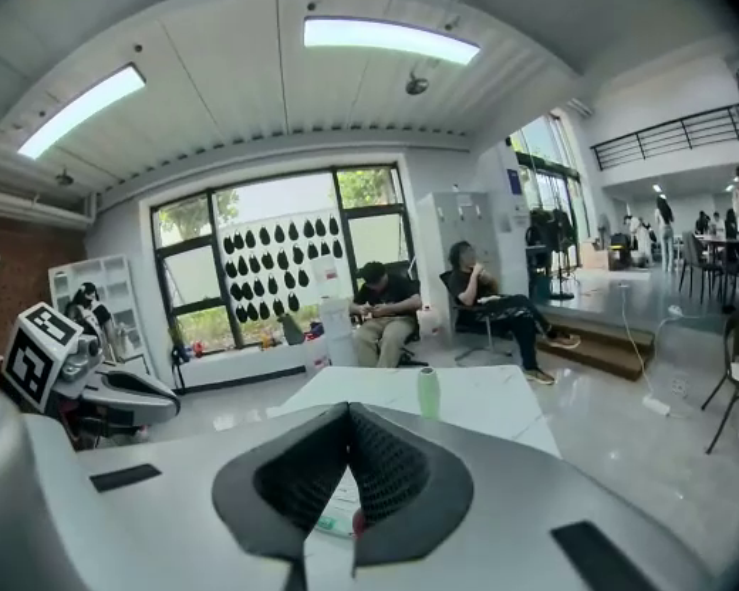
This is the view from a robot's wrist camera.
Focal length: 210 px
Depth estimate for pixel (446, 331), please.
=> 2636 mm
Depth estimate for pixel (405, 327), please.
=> 1875 mm
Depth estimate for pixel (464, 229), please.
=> 2501 mm
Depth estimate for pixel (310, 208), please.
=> 2726 mm
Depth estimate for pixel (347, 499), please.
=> 258 mm
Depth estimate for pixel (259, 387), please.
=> 2264 mm
